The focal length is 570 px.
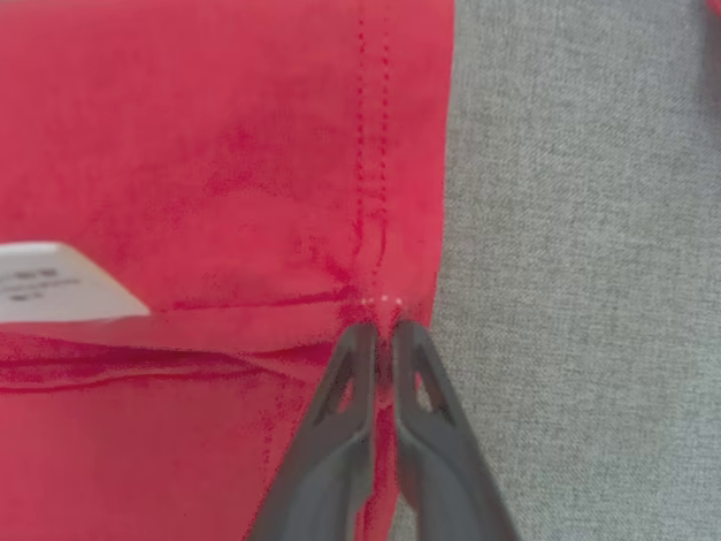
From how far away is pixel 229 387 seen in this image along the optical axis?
124 millimetres

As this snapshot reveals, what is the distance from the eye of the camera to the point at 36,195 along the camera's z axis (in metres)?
0.112

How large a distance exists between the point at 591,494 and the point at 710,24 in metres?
0.129

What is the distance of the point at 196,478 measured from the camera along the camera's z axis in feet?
0.401

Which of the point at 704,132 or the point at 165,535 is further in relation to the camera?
the point at 704,132

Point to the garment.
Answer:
(69, 132)

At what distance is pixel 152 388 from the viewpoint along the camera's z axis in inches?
4.84

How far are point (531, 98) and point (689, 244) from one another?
5.7cm

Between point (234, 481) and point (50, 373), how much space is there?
45 mm

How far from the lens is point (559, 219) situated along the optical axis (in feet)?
0.455

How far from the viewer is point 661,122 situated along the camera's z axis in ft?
0.473

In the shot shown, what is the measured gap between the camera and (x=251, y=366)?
0.122m

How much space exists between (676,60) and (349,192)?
99mm

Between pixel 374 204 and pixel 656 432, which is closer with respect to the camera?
pixel 374 204

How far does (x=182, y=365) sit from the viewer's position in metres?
0.123

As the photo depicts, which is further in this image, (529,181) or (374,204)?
(529,181)

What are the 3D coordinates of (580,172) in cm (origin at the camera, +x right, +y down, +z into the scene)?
(5.5, -2.5, 14.0)

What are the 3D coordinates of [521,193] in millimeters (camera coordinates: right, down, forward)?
(39, -19, 138)

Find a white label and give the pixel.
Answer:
[1,282]
